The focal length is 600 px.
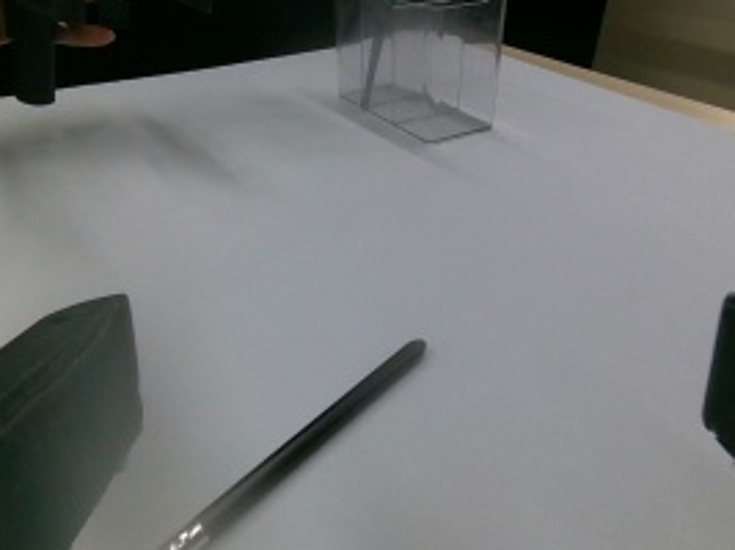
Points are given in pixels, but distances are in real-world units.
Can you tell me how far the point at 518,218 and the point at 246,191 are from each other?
0.500ft

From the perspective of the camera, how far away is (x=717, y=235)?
291 millimetres

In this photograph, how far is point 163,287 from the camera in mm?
265

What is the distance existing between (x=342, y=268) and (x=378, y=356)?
6.3 centimetres

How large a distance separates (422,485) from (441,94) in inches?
10.88

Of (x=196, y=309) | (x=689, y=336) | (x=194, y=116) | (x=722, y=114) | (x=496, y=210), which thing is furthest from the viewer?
(x=722, y=114)

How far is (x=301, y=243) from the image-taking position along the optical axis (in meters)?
0.294

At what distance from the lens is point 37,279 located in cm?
27.4

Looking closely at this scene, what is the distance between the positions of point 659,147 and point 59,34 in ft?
1.259

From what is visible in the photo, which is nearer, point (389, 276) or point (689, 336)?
point (689, 336)

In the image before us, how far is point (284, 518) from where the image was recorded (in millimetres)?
169

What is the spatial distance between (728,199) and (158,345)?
0.300 metres

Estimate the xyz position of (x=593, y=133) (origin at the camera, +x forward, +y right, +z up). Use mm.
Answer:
(404, 153, 96)

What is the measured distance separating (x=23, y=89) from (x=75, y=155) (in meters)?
0.049

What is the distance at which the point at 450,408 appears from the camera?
202 mm

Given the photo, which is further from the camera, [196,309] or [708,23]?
[708,23]

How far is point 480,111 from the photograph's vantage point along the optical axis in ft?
1.316

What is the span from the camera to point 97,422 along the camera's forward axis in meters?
0.070

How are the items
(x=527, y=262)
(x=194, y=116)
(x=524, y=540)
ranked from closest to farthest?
(x=524, y=540)
(x=527, y=262)
(x=194, y=116)

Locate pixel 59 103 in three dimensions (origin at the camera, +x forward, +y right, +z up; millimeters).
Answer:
(491, -254, 142)

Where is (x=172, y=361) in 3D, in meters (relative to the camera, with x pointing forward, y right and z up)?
(0.225, -0.074, -0.033)

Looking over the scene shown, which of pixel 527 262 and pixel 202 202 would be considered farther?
pixel 202 202

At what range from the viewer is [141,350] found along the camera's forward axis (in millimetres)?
231
